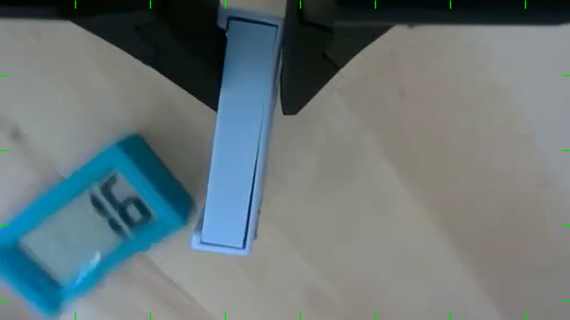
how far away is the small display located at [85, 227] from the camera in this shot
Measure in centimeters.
12.3 centimetres
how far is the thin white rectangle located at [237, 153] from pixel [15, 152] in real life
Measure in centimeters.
8.8 centimetres
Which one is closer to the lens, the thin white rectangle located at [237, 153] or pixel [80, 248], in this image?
the thin white rectangle located at [237, 153]
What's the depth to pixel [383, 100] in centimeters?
12.9 centimetres
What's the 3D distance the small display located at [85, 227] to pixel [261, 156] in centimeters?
7.1 centimetres
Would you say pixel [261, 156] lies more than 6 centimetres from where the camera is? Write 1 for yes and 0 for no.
1
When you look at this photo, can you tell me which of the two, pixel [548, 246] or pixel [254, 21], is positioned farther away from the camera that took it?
pixel [548, 246]
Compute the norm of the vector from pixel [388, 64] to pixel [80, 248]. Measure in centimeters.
12.1 centimetres
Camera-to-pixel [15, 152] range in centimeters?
12.7 centimetres
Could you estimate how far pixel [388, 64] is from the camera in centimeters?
12.6 centimetres
